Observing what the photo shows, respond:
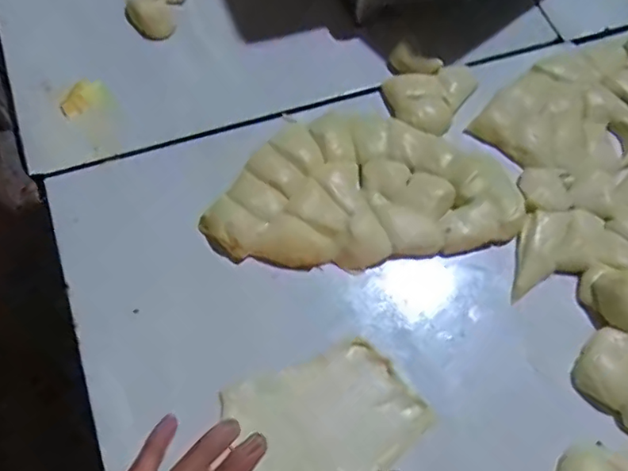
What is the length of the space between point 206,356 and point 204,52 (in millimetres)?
288

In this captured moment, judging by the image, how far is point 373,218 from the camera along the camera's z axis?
16.86 inches

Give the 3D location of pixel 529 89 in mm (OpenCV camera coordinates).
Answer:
(191, -130, 491)

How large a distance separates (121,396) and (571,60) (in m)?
0.480

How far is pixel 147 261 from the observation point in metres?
0.413

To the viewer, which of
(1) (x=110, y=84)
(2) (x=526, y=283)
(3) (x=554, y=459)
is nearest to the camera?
(3) (x=554, y=459)

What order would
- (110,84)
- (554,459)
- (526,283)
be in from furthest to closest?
(110,84) > (526,283) > (554,459)

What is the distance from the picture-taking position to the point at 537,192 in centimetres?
44.5

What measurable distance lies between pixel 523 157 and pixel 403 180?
112 mm

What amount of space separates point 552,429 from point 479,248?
0.140 m

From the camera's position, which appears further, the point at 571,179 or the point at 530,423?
the point at 571,179

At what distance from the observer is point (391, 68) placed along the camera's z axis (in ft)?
1.614

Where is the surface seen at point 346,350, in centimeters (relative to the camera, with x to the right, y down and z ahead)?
(2.3, 8.2, 39.4)

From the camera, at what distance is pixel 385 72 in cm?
51.0

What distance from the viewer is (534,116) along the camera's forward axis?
480mm

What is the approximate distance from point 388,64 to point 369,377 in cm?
27.8

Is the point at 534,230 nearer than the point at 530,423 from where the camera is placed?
No

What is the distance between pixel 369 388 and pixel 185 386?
13.3 centimetres

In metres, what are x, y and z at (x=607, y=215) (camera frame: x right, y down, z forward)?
(0.237, -0.016, 0.447)

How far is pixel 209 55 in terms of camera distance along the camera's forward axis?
1.730 ft

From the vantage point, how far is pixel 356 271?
1.386 feet

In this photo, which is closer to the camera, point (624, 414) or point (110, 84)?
point (624, 414)

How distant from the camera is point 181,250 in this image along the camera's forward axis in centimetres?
42.1
